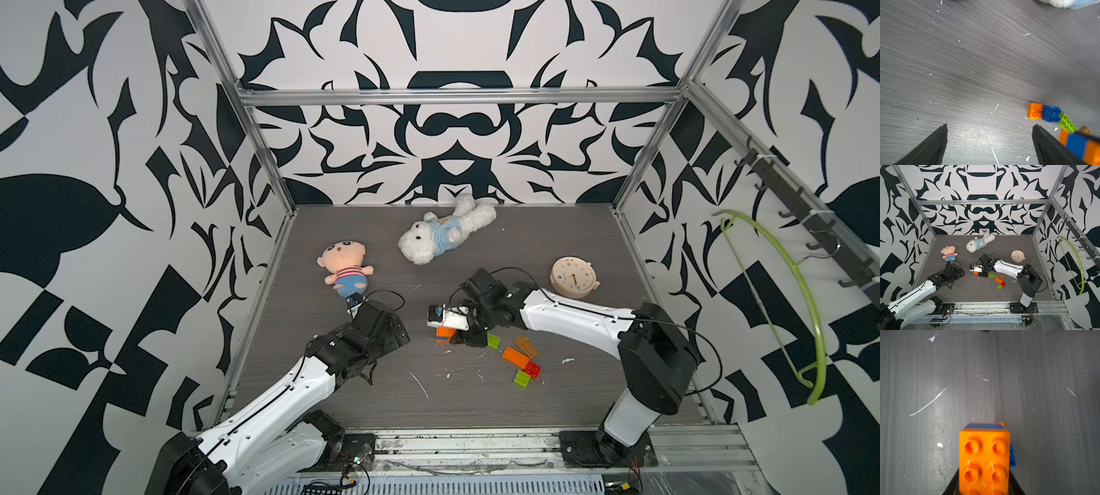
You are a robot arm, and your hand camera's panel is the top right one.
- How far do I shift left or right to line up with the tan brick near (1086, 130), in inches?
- 11.6 in right
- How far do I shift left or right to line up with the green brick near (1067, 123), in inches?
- 8.4 in right
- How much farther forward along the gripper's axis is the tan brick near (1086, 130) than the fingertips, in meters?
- Roughly 0.119 m
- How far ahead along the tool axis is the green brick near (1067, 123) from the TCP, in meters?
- Roughly 0.106 m
